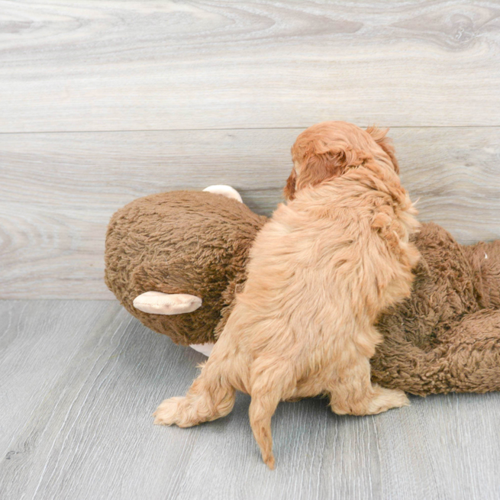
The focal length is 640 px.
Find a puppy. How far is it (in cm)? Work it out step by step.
Pixel: (313, 290)
Edge pixels: (255, 437), (383, 131)
Apparent size = sqrt((383 - 255)^2 + (437 - 131)^2) = 332 px
Real size ≈ 31.0 cm
Depth = focal length * real size / apparent size = 640 * 31.0 / 332 = 59.8 cm
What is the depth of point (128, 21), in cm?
71.6
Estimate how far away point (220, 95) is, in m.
0.74
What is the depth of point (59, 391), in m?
0.72
